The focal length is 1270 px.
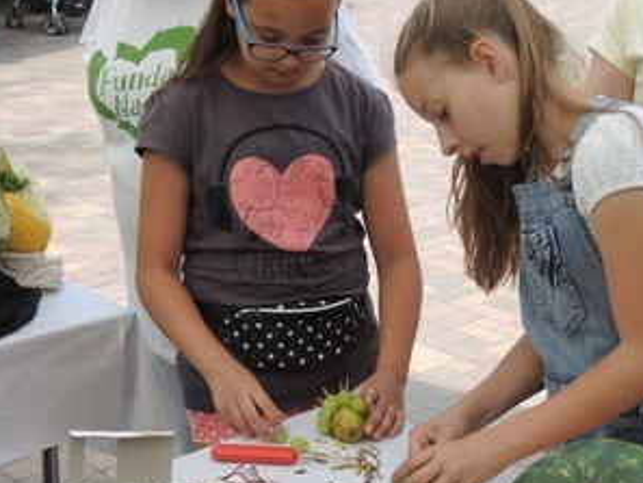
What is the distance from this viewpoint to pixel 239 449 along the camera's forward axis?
2252 millimetres

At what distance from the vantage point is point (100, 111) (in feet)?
10.1

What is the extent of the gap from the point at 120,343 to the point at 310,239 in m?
0.85

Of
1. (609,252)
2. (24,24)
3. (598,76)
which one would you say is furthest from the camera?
(24,24)

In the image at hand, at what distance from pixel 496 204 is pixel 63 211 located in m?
5.31

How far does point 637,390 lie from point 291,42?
1.01 m

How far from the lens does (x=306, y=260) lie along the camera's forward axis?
2645mm

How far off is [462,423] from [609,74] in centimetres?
109

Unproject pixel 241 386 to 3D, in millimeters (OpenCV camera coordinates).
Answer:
(-150, 272, 2375)

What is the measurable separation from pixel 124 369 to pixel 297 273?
2.77 feet

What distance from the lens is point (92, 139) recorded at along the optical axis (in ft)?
29.6

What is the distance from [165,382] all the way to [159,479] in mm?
989

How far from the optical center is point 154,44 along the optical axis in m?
3.07

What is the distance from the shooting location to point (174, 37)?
305 cm

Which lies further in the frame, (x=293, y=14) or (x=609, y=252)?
(x=293, y=14)

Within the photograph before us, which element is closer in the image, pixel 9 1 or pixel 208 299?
pixel 208 299

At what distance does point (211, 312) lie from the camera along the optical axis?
2644 mm

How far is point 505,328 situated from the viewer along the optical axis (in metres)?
5.79

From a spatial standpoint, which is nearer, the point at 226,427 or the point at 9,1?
the point at 226,427

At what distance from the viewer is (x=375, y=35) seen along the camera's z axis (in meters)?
12.3

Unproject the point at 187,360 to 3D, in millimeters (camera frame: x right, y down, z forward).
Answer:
(-286, 254, 2706)

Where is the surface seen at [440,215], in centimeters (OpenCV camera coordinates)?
(70, -15, 745)

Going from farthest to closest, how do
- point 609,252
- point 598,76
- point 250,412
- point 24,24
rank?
point 24,24 → point 598,76 → point 250,412 → point 609,252
